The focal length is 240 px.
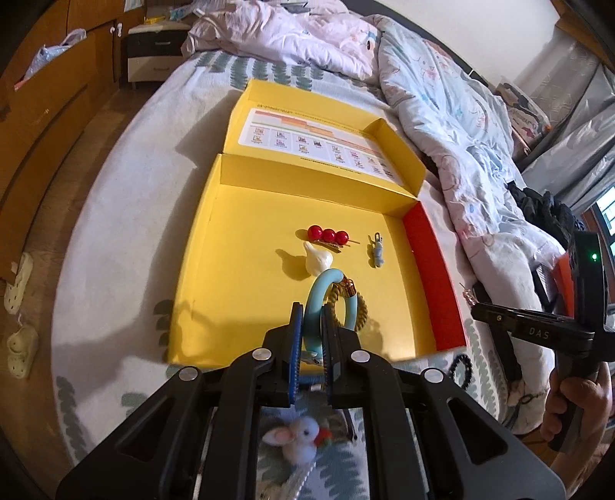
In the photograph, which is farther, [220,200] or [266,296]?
[220,200]

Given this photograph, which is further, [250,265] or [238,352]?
[250,265]

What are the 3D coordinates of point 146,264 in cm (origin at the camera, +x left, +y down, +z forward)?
(17.9, 1.5, 21.9)

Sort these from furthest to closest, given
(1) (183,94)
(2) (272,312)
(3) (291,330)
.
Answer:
(1) (183,94), (2) (272,312), (3) (291,330)

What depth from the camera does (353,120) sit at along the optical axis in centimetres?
49.4

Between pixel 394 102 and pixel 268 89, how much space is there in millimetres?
478

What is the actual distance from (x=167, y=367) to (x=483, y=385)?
498 millimetres

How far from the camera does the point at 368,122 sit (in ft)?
1.65

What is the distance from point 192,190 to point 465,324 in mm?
489

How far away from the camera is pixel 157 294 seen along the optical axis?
210mm

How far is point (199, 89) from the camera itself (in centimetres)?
39.8

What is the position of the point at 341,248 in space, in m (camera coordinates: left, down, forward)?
(-0.045, -0.003, 0.319)

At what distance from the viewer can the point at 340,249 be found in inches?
12.49

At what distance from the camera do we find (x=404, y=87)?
0.66 m

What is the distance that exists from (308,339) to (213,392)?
0.06 m

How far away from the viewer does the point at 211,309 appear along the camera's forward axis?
0.23 meters

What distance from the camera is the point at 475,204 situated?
445mm

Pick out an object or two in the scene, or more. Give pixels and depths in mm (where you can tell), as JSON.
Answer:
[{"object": "rumpled quilt", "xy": [461, 126]}, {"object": "open yellow box", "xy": [238, 269], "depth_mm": 260}, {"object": "white bunny charm", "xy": [296, 437], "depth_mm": 177}, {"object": "black bead bracelet", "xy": [461, 369]}, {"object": "light blue bangle", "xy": [321, 296]}]
